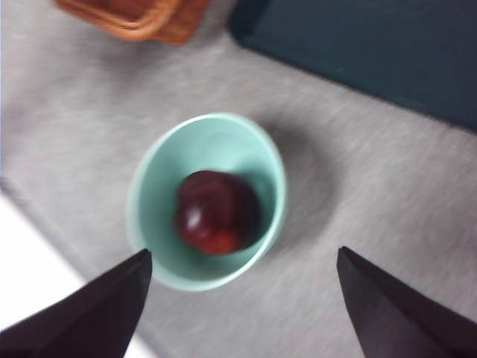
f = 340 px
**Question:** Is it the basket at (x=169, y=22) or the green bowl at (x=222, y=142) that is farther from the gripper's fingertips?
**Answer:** basket

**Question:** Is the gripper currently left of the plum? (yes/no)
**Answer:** No.

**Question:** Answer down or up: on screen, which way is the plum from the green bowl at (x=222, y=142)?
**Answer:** down

